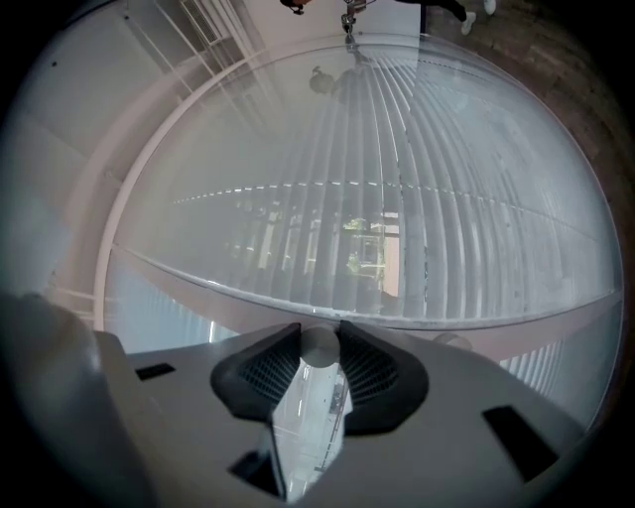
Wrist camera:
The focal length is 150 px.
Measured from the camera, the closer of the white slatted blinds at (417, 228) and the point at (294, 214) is the white slatted blinds at (417, 228).
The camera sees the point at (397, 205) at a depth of 15.1 cm.
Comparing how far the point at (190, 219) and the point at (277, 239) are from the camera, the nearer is the point at (277, 239).
